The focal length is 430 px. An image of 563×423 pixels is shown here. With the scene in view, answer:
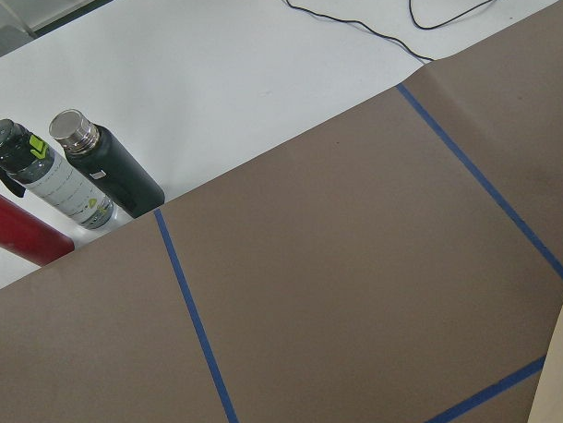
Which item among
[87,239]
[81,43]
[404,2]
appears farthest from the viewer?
[81,43]

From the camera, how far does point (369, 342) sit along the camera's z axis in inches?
19.17

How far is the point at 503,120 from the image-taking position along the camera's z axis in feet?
1.90

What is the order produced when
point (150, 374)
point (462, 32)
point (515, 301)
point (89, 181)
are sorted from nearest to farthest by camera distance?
point (515, 301) → point (150, 374) → point (89, 181) → point (462, 32)

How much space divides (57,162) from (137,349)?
0.29 metres

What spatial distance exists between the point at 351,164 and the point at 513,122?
22.2cm

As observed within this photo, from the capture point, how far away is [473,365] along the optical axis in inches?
17.97

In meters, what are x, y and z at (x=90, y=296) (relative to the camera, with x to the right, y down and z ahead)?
(-0.258, 0.116, 0.581)

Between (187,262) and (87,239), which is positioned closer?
(187,262)

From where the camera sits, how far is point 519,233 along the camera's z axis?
508mm

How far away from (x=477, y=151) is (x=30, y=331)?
0.64 metres

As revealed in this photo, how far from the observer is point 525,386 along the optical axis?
1.438 ft

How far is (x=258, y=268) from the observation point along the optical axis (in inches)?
21.77

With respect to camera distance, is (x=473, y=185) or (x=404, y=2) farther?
(x=404, y=2)

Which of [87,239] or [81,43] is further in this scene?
[81,43]

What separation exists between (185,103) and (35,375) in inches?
20.90

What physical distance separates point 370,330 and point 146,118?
0.60 m

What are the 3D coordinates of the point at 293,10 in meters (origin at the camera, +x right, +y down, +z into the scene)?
(0.024, -0.424, 0.907)

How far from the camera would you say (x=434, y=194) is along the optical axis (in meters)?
0.55

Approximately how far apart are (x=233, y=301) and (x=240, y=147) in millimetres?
326

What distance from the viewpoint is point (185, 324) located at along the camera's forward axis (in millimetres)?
539

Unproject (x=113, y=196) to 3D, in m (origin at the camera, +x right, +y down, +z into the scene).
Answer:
(-0.254, -0.023, 0.651)

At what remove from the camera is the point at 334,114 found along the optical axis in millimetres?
765
